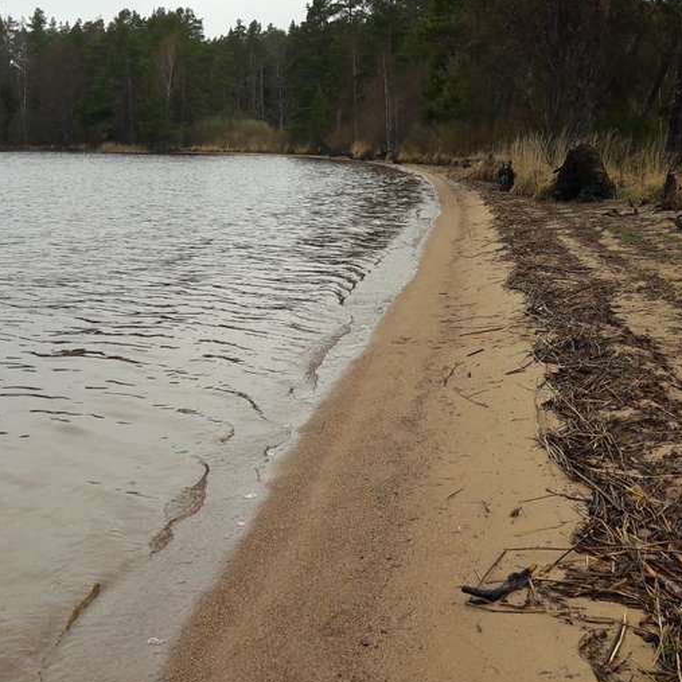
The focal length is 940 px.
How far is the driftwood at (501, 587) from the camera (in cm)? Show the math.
Edges: (460, 592), (533, 572)
True size ≈ 28.2 cm
Apparent size = sqrt((533 - 460)^2 + (592 - 572)^2) = 76 px
Depth = focal length * true size / apparent size = 940 * 28.2 / 76 = 348.8 cm
